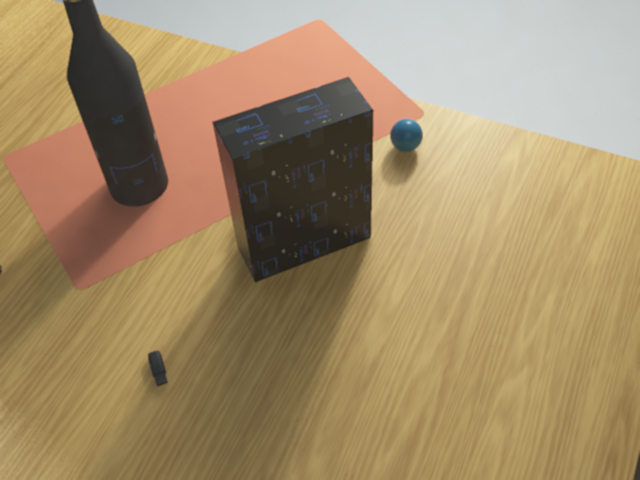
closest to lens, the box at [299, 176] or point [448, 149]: the box at [299, 176]
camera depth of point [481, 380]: 80.8 cm
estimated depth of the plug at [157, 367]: 82.1 cm
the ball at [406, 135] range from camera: 98.2 cm
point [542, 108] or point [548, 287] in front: point [548, 287]
